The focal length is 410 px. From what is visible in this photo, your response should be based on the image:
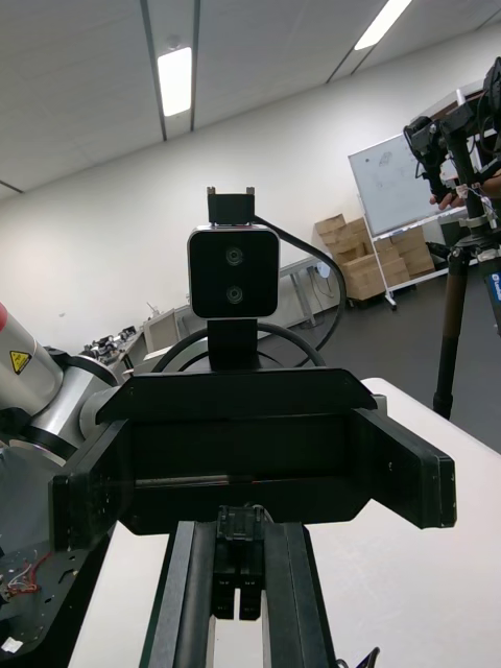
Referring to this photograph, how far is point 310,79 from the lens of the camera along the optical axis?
4674mm

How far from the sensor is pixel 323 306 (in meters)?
5.242

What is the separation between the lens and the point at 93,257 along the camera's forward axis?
4974 millimetres

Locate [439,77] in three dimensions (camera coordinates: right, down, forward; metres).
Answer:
(2.383, -3.147, 4.952)

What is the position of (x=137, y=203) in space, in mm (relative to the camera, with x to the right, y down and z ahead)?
(-1293, -1591, 4922)

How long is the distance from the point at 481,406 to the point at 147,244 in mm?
4035

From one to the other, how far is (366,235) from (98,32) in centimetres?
337.6

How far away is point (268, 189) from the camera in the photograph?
5002 mm

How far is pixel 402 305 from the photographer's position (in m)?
4.365

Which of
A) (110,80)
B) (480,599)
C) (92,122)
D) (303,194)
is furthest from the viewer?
(303,194)

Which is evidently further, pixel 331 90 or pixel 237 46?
pixel 331 90

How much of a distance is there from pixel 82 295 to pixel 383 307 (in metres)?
3.566

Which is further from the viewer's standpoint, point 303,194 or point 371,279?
point 303,194

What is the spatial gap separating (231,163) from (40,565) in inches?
175.30

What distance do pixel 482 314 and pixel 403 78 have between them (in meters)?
3.342

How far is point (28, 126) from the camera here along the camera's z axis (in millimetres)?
3521

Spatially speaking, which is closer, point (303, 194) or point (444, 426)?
point (444, 426)

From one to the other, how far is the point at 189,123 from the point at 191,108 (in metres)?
0.390

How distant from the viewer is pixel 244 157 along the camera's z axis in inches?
194.19

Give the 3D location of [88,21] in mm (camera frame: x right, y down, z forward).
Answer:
(-1014, -2035, 2627)

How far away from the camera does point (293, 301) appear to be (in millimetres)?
5187

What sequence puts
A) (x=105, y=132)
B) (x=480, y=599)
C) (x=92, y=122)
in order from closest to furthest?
1. (x=480, y=599)
2. (x=92, y=122)
3. (x=105, y=132)

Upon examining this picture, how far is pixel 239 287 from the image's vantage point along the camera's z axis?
197 mm
